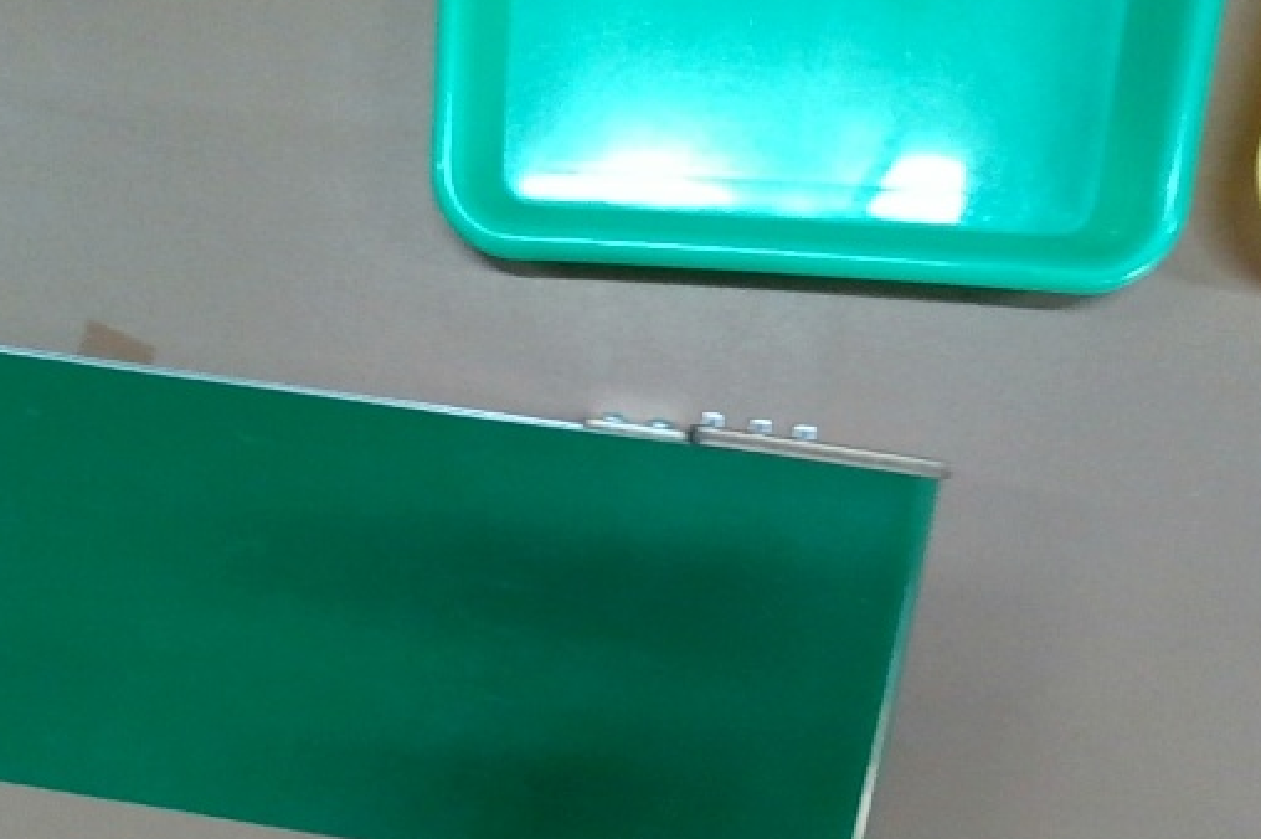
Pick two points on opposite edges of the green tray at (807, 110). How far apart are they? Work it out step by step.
Actual size ~ 25.2 cm
Edges: (433, 129), (1200, 129)
Size in the image = 1200 - 433 = 767 px
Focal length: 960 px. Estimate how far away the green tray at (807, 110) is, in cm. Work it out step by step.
Distance = focal length * actual size / size in the image = 960 * 25.2 / 767 = 31.5 cm
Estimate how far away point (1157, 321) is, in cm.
34.2
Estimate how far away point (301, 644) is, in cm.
31.7
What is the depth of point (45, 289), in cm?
37.4
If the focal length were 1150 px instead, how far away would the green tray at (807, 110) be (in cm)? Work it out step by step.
Distance = focal length * actual size / size in the image = 1150 * 25.2 / 767 = 37.8 cm
